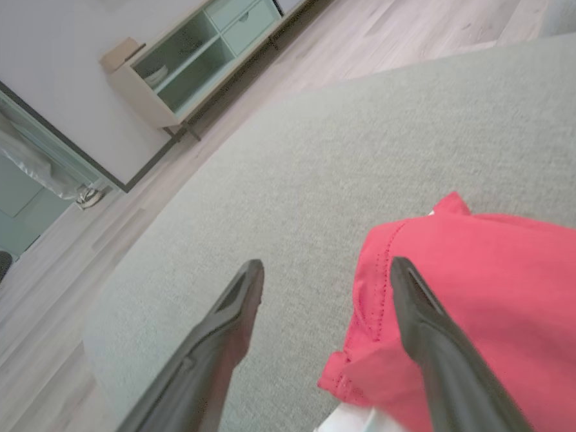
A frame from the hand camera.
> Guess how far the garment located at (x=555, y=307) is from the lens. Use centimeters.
Roughly 9.3 cm
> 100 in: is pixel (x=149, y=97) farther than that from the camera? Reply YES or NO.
NO
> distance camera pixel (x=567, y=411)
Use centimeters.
Roughly 7.8 cm
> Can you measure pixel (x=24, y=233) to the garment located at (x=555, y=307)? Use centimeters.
Roughly 323.6 cm
